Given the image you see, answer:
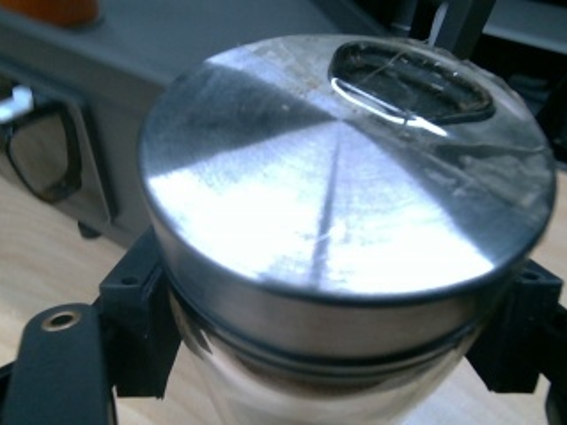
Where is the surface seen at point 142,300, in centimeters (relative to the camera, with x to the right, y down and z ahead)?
(-2.5, 1.6, 6.8)

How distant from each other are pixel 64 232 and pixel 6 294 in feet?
0.159

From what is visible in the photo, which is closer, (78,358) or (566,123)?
(78,358)

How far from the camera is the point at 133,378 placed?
7.3 cm

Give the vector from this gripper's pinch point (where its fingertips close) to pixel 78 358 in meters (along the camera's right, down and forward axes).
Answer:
(-0.036, 0.015, -0.057)

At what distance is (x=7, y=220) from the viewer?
0.789 ft

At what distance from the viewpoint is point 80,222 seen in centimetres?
23.6

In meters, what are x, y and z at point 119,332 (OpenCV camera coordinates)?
(-0.030, 0.022, 0.069)

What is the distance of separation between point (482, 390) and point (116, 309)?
20.4 cm

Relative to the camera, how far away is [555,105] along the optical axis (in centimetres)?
83.0

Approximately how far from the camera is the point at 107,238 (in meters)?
0.234

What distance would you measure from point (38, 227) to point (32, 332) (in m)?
0.214

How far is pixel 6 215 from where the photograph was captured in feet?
0.797

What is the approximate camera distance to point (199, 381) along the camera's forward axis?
0.188 m

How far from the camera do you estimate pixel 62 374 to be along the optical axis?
53 mm

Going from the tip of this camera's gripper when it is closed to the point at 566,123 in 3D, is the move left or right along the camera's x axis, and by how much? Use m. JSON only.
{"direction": "right", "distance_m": 0.528}

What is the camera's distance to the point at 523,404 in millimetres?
201

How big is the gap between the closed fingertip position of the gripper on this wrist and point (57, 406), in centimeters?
7.6

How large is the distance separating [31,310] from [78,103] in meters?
0.117

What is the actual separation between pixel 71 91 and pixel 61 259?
4.33 inches

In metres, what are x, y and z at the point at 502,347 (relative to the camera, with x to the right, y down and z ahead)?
(0.042, 0.026, 0.075)

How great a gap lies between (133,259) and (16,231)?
208 mm

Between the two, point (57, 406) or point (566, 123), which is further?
point (566, 123)
